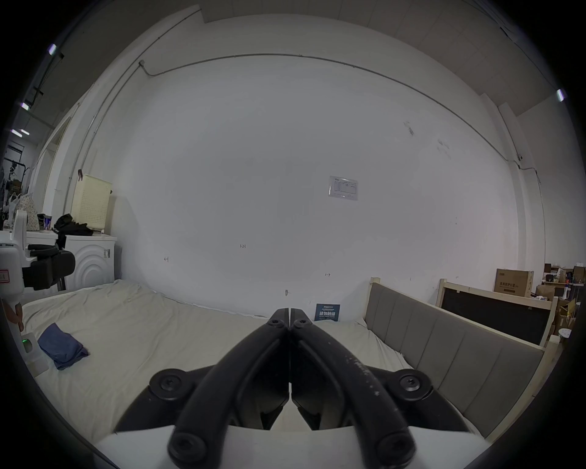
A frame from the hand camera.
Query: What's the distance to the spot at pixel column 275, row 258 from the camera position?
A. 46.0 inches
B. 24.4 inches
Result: A
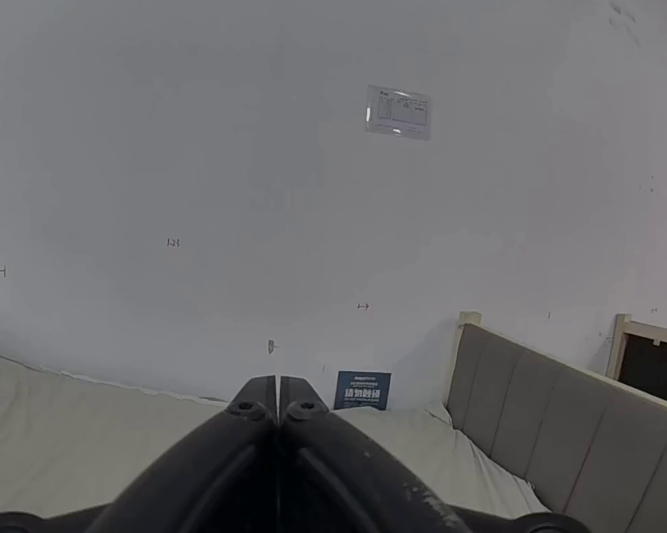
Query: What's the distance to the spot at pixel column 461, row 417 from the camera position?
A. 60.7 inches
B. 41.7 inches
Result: B
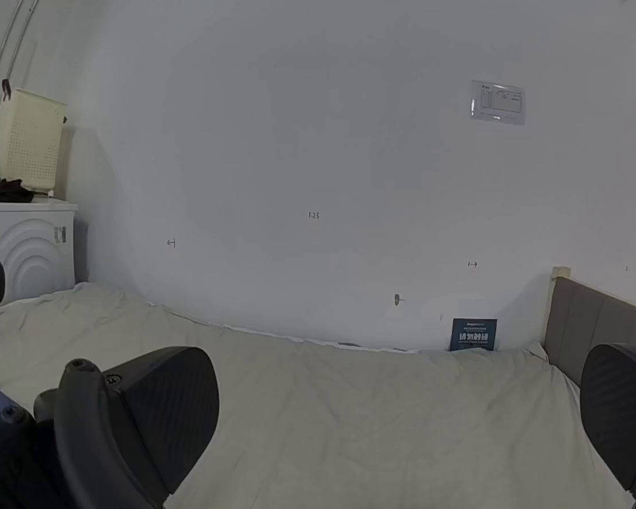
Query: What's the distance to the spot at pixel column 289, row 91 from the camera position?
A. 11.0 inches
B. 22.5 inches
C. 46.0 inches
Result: C
